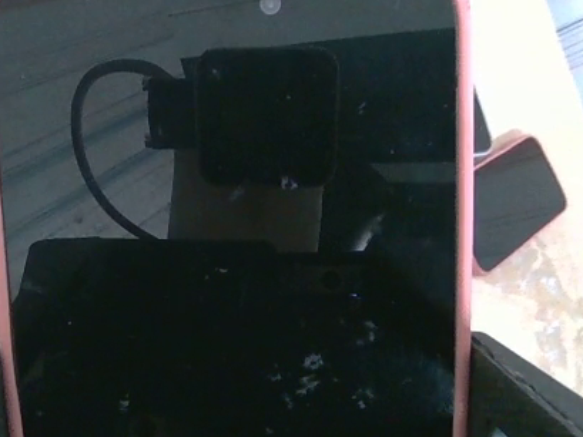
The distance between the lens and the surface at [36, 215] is 8.1 centimeters.
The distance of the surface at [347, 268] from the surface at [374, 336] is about 1.1 centimeters.
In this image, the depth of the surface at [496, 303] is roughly 44.3 centimeters.
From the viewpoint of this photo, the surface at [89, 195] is 8.1 centimeters away.
